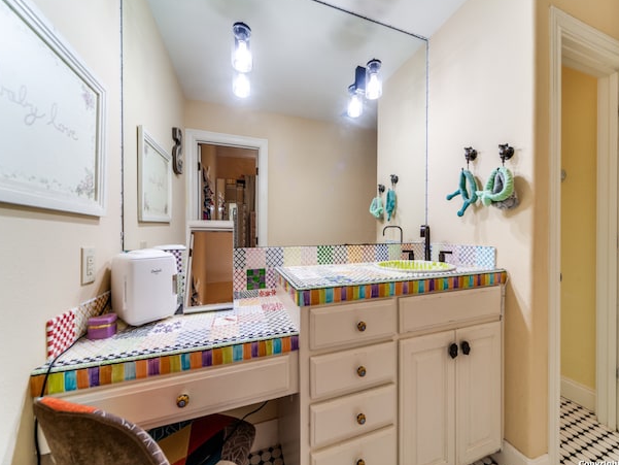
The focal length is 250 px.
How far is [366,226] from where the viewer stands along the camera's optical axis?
5.25ft

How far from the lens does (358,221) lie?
158 cm

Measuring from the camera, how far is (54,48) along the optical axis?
2.24 ft

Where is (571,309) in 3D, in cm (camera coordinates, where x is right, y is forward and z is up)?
(181, 169, -53)

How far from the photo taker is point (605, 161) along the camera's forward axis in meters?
1.43

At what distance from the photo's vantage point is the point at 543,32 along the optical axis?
111cm

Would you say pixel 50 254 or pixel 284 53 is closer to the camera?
pixel 50 254

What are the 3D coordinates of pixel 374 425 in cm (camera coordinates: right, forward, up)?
(25, 98, -75)

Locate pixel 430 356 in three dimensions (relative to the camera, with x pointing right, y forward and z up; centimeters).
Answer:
(52, 106, -53)

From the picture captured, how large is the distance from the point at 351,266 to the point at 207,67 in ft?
4.22

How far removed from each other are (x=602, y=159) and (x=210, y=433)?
7.90ft

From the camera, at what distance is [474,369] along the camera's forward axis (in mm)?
1146

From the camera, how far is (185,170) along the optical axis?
1256 millimetres

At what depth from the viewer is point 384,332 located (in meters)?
0.99

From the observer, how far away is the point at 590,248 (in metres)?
1.57

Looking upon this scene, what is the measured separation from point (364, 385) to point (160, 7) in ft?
6.19

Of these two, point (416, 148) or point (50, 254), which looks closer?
point (50, 254)

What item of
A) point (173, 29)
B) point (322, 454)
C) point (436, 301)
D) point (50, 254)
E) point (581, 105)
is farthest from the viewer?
point (581, 105)

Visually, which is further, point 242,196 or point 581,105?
point 581,105

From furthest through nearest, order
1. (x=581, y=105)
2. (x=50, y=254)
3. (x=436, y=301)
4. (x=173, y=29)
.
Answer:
(x=581, y=105) > (x=173, y=29) > (x=436, y=301) > (x=50, y=254)

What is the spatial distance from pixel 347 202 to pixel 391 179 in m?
0.38

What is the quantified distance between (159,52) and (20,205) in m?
1.04

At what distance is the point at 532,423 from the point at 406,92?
6.42 feet
